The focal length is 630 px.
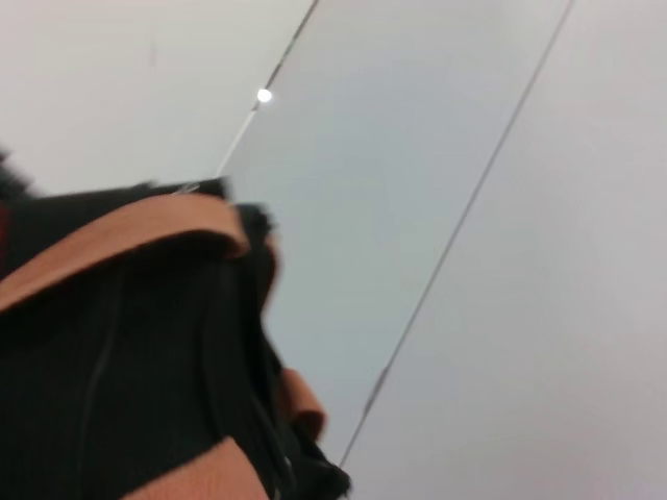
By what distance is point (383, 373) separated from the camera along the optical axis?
0.573 meters

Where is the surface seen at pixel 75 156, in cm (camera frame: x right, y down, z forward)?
(-28.6, -10.3, 68.9)

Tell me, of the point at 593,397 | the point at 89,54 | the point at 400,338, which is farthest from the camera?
the point at 89,54

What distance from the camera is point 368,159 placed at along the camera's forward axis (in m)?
0.690

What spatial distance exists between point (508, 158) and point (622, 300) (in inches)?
6.93

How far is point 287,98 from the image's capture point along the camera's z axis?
807mm

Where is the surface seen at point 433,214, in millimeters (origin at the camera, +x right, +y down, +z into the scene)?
(91, -37, 619)

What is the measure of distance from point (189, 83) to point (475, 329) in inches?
17.95

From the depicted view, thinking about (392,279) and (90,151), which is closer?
(392,279)

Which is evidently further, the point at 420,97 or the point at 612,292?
the point at 420,97

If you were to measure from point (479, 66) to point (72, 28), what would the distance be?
0.424 m

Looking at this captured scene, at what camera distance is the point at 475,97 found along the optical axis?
0.655 metres

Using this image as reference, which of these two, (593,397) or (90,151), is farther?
(90,151)

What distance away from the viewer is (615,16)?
0.616 m

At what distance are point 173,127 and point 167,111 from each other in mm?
20

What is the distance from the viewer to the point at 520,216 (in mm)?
574

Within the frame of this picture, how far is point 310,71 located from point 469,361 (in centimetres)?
44.7

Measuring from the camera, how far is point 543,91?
2.032 feet

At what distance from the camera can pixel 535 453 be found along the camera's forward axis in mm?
485

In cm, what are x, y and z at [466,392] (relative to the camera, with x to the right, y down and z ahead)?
(10.5, 11.8, 53.0)

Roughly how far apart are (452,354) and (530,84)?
0.926 ft

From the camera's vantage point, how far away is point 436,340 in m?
0.562

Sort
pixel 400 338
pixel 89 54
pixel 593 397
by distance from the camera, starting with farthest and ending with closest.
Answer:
pixel 89 54 → pixel 400 338 → pixel 593 397
